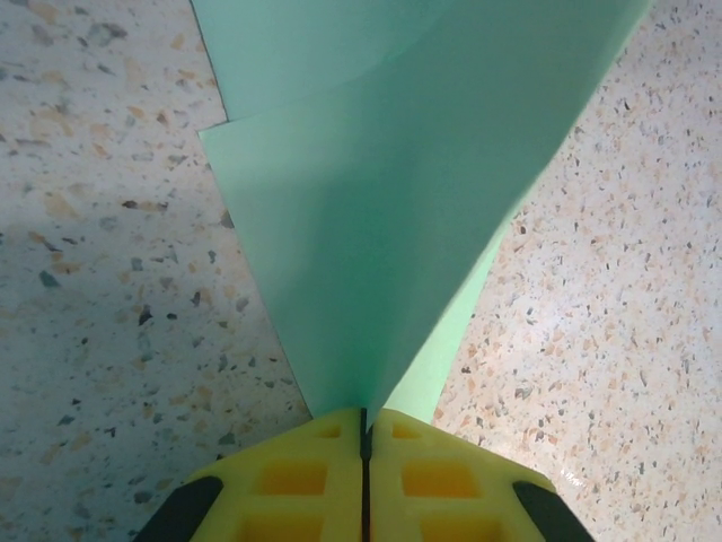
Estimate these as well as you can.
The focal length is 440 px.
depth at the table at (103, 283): 2.9 in
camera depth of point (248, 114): 3.3 in
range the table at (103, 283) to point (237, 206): 1.1 in
